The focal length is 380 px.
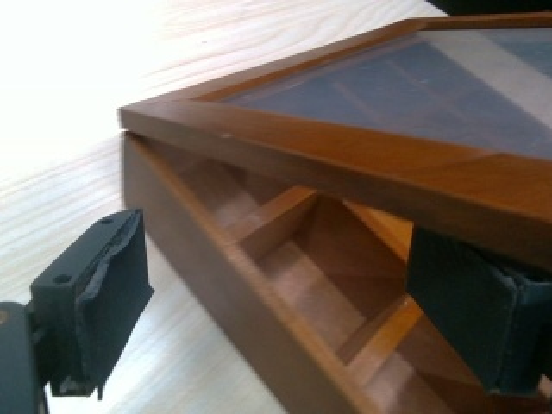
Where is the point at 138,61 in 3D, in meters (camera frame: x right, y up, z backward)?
(-0.101, 0.108, -0.267)

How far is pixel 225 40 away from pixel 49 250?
232mm

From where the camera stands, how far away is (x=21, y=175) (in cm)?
18.4

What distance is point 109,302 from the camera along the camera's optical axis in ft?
0.240

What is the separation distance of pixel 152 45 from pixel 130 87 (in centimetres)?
5.6

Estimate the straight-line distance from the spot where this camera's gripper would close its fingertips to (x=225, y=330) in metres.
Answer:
0.077

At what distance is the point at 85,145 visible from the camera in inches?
8.22

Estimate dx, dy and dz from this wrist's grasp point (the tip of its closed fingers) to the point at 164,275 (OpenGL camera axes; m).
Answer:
(-0.054, -0.026, -0.065)

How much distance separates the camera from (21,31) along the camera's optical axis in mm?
247

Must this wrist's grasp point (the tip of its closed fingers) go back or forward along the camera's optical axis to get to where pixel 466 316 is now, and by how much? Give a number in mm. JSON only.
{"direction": "back", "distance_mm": 35}

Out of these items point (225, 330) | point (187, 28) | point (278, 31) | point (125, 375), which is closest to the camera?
point (125, 375)

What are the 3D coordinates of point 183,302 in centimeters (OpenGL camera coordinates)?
(-4.4, -4.5, -17.4)

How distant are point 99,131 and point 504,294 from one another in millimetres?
218

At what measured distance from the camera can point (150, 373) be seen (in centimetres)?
15.2

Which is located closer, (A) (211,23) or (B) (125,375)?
(B) (125,375)

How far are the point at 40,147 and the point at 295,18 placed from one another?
28.6 cm

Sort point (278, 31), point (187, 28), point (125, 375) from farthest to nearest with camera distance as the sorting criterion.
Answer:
point (278, 31) → point (187, 28) → point (125, 375)

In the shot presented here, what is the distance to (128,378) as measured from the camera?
0.148 metres

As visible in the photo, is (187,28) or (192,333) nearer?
(192,333)

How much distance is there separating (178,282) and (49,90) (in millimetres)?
153

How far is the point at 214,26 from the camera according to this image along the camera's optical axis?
32.7 centimetres

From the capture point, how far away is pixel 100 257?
7.3 centimetres

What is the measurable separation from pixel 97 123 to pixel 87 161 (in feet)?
0.104

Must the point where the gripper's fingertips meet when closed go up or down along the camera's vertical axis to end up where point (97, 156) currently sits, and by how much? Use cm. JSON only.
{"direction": "up", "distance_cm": 3.7}

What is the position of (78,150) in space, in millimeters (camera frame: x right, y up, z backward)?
(-114, 32, -205)

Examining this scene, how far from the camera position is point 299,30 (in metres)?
0.369

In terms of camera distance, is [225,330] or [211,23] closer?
[225,330]
